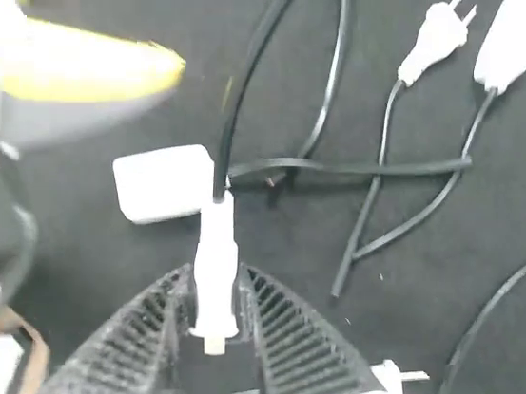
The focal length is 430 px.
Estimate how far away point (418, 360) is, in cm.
23.0
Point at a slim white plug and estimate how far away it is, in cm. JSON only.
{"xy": [217, 255], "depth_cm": 13.0}
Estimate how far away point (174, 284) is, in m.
0.121
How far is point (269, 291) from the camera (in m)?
0.120
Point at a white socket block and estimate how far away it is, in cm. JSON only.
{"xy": [164, 181], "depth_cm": 22.0}
